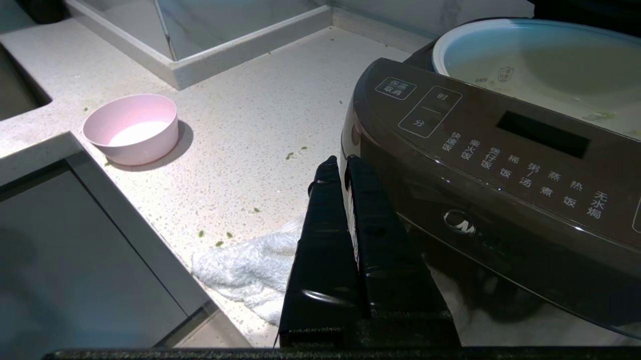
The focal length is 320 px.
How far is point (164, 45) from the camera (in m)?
0.537
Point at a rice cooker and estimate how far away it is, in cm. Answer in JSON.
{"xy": [493, 128], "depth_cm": 17.0}
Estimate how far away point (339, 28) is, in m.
0.755
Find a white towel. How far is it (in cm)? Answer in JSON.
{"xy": [243, 270], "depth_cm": 30.0}
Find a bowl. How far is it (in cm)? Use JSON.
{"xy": [130, 128], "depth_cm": 47.9}
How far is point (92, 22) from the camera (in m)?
0.699
